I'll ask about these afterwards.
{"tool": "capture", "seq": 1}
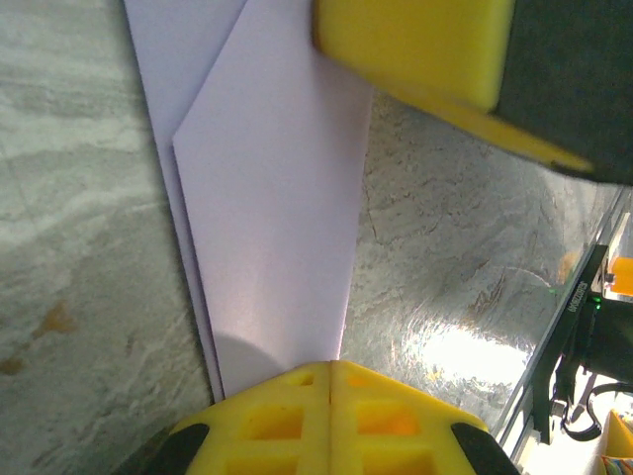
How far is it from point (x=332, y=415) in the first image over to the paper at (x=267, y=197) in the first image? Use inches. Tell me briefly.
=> 1.7 inches or so.
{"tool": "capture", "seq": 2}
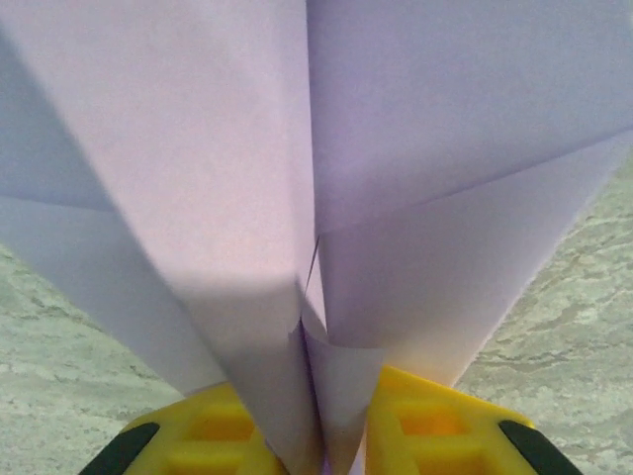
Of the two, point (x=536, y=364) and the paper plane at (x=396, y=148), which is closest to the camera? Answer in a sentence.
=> The paper plane at (x=396, y=148) is closer to the camera.
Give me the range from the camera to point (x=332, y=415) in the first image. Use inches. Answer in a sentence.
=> The depth is 2.6 inches.
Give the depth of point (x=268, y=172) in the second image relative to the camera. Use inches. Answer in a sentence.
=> The depth is 2.6 inches.
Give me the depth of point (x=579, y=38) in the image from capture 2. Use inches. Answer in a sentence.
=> That's 2.6 inches.
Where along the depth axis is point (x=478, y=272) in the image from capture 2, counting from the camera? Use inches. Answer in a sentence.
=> That's 3.3 inches.
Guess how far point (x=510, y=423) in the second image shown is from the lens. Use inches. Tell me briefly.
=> Looks like 2.4 inches.
